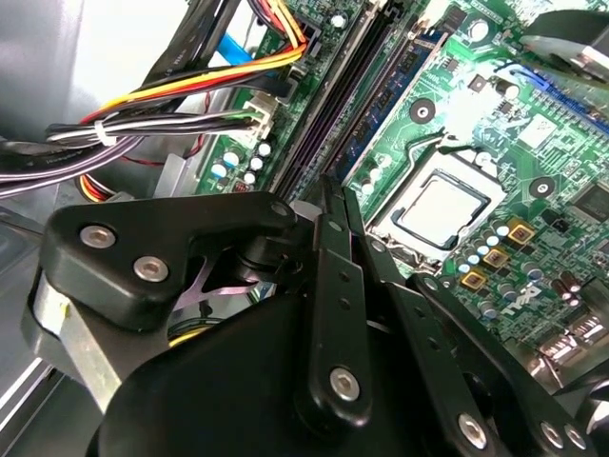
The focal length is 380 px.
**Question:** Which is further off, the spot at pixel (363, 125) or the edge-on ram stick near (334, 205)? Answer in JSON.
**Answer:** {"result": "spot at pixel (363, 125)"}

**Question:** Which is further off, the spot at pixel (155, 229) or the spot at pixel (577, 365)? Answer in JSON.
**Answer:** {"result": "spot at pixel (577, 365)"}

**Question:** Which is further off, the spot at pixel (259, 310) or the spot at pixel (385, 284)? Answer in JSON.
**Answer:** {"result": "spot at pixel (385, 284)"}

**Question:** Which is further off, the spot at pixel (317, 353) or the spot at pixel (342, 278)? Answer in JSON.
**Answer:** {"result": "spot at pixel (342, 278)"}

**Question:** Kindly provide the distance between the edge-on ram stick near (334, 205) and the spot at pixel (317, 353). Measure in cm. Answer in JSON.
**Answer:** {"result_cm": 8.5}

